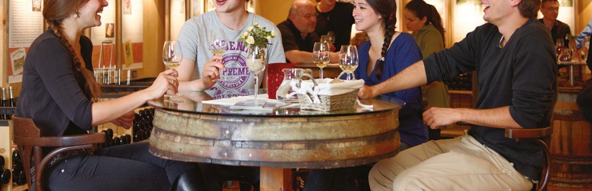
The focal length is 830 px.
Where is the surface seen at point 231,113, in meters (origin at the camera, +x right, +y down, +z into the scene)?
(-0.20, 0.06, 2.57)

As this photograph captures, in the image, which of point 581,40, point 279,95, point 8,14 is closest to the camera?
point 279,95

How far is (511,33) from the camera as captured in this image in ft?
11.4

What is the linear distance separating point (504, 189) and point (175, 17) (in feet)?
19.0

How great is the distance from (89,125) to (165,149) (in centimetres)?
53

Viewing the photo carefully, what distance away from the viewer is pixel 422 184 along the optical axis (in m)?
3.14

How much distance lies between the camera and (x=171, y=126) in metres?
2.74

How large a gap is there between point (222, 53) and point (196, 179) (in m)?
0.77

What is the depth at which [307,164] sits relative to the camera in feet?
8.36

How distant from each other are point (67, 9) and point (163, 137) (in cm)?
91

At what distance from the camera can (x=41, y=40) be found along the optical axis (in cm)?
324

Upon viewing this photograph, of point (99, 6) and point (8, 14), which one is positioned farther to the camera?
point (8, 14)

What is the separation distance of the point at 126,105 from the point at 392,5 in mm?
1598

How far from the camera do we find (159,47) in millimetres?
8352

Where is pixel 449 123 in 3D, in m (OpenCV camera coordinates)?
(0.61, 0.11, 3.25)

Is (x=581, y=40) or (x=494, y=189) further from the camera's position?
(x=581, y=40)

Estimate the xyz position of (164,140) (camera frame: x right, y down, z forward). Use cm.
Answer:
(-44, 15, 278)

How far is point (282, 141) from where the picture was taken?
2.53 m

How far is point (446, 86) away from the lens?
5.52 meters

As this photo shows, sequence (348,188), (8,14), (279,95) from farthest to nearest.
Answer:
(8,14) > (348,188) > (279,95)

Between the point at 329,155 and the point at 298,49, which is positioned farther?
the point at 298,49

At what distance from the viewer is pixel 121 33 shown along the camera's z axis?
7.38m

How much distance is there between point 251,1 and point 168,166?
7.70 meters
